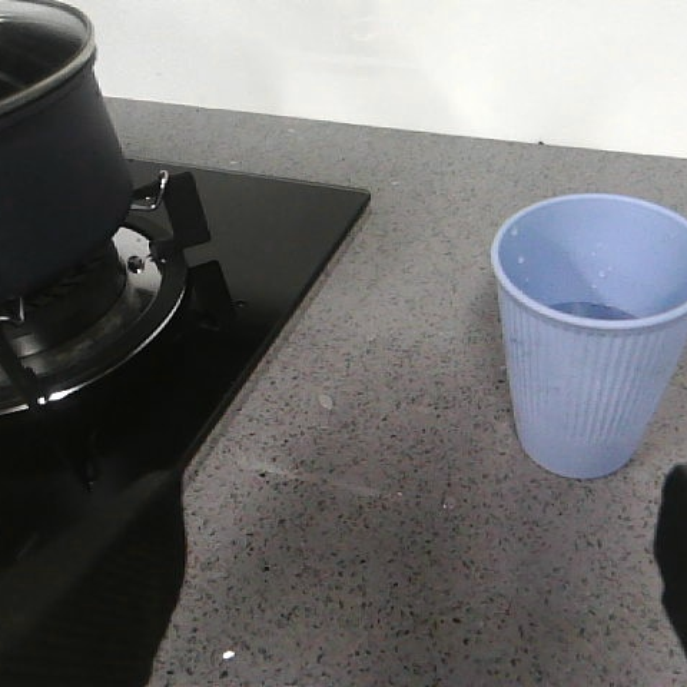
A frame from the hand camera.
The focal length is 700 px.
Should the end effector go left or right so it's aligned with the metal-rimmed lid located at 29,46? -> I'm going with left.
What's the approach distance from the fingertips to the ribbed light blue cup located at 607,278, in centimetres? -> 19.5 cm ahead.
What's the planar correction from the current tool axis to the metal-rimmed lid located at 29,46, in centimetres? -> You'd move 20.2 cm left and 7.9 cm up.
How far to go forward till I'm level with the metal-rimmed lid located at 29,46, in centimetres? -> 29.5 cm or so.
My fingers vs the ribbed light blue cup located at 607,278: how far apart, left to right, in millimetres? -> Roughly 79 mm right.
